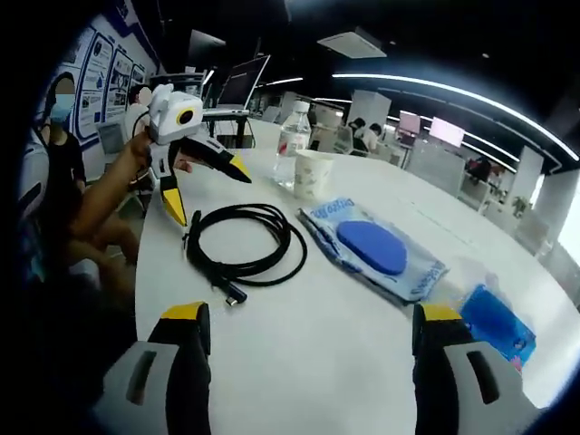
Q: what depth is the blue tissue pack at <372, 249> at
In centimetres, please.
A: 23.4 centimetres
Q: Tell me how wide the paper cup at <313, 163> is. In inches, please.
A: 2.4 inches
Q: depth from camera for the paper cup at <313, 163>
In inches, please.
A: 12.3 inches
